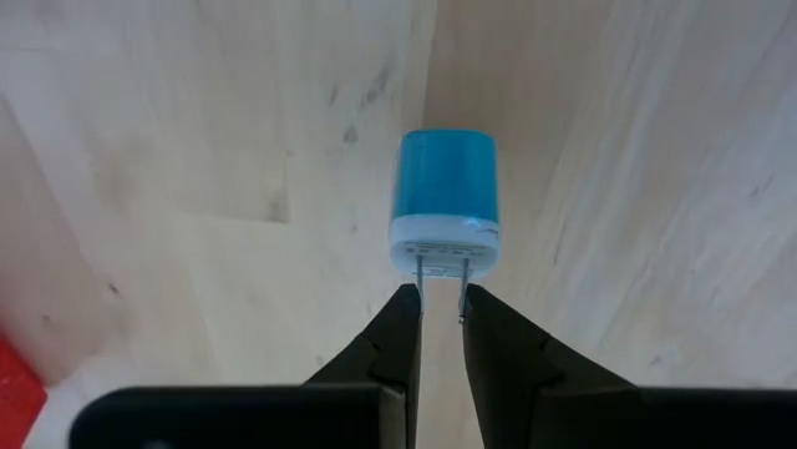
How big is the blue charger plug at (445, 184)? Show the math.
Physical span ~ 4.1 cm
Edge pixels: (445, 129), (445, 277)
Span in the image = 277 - 129 = 148 px
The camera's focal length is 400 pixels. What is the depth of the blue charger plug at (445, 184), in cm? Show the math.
Depth = focal length * physical span / span in the image = 400 * 4.1 / 148 = 11.1 cm
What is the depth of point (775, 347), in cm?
19.3
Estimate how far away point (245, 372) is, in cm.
23.4
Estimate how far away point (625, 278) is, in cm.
17.1
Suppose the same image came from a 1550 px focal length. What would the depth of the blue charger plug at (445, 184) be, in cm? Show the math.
Depth = focal length * physical span / span in the image = 1550 * 4.1 / 148 = 42.9 cm
